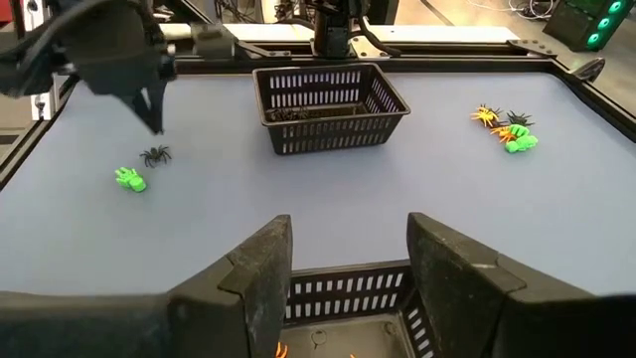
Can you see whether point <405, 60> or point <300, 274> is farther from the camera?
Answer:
Point <405, 60> is further.
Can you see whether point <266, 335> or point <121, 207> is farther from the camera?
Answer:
Point <121, 207> is further.
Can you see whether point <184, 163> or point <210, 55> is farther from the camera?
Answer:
Point <184, 163> is further.
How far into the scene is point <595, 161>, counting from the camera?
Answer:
0.381 m, roughly.
